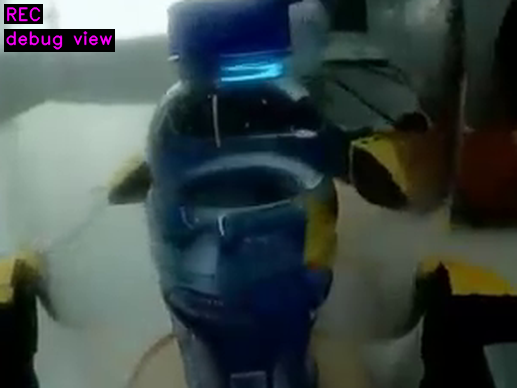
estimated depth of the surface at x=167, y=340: 238 mm.
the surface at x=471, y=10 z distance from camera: 966 mm.
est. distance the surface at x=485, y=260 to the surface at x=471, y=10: 1069 mm.
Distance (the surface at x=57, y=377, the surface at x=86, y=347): 36 mm.
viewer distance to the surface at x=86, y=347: 237 mm.
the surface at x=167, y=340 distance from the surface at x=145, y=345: 17 mm.
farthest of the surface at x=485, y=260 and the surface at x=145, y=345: The surface at x=485, y=260.
